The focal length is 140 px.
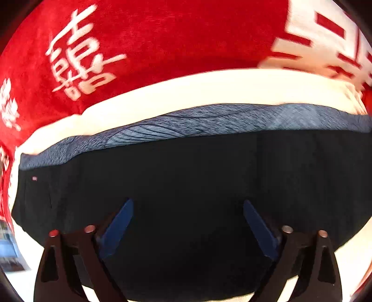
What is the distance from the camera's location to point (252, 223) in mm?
90

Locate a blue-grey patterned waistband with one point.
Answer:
(197, 121)

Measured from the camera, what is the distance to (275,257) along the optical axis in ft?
0.173

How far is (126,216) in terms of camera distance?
0.101 m

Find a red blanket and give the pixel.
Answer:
(162, 35)

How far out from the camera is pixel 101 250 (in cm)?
5.7

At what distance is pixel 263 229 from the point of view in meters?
0.074

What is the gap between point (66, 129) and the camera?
0.180 meters
